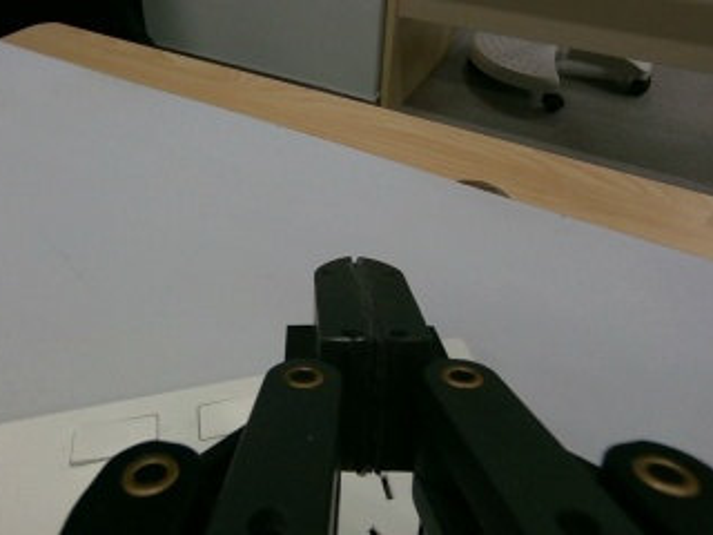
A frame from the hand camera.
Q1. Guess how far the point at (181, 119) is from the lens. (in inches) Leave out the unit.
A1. 14.1

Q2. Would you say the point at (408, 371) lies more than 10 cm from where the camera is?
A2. no

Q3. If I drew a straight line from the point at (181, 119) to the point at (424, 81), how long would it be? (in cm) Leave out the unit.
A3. 150.2

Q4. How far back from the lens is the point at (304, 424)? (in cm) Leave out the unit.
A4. 6.0

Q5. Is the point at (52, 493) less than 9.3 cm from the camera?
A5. no

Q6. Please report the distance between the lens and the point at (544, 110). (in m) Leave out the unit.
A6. 1.596

